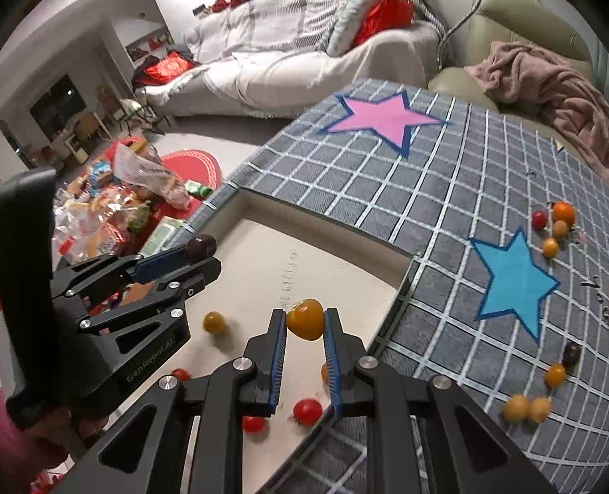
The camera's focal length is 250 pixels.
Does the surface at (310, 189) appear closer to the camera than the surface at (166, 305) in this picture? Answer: No
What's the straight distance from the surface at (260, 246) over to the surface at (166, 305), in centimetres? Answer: About 14.7 centimeters
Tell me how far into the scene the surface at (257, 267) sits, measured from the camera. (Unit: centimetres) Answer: About 24.5 centimeters
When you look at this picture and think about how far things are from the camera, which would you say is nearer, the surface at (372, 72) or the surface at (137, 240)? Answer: The surface at (137, 240)
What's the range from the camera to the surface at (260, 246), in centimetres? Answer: About 25.9 centimeters
